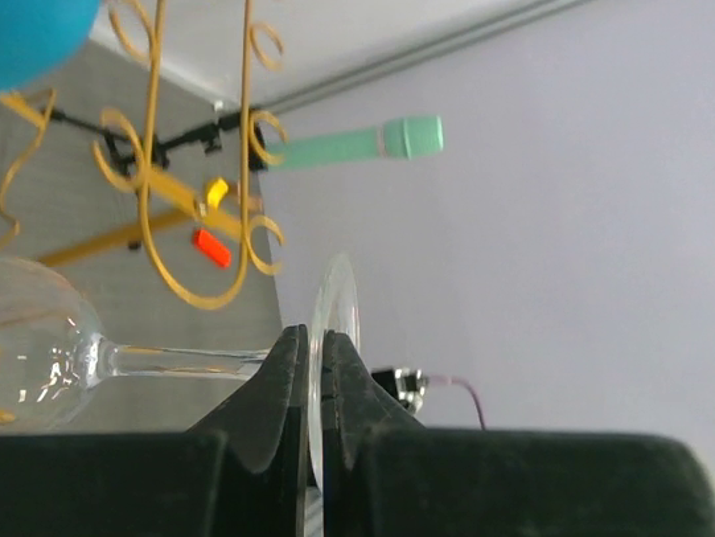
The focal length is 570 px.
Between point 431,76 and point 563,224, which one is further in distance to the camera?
point 431,76

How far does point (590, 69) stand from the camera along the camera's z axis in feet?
2.986

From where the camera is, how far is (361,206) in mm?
1021

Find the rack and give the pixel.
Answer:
(157, 177)

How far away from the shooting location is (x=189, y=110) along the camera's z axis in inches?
35.61

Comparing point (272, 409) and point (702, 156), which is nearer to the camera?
point (272, 409)

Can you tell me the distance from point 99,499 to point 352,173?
1.016 metres

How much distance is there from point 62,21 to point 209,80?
0.632 metres

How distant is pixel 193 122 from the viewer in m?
0.904

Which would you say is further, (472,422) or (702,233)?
(472,422)

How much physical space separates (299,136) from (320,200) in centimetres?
13.3

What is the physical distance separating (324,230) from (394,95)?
270mm

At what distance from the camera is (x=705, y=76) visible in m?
0.857

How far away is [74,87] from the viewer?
2.212 feet

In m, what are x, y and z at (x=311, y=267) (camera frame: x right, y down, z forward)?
(-0.086, -0.002, 1.046)

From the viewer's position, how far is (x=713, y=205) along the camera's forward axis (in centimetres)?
84.4

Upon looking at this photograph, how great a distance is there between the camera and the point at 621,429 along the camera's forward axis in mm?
871

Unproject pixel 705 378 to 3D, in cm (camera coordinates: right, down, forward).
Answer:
(49.2, 15.6, 83.9)
